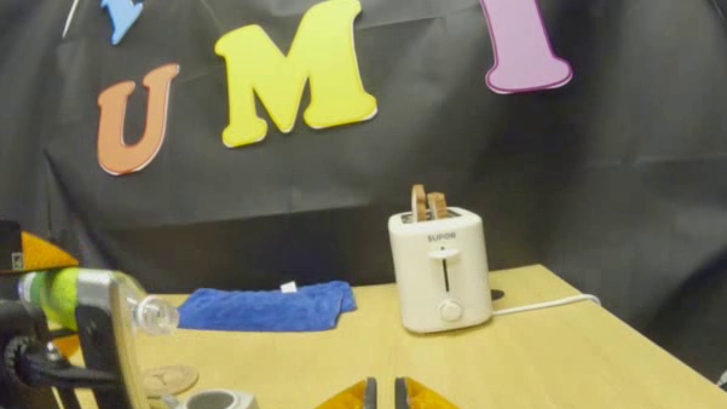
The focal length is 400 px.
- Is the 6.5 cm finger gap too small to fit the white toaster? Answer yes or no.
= yes
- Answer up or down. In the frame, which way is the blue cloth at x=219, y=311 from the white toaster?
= down
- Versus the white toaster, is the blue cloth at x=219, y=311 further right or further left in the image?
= left
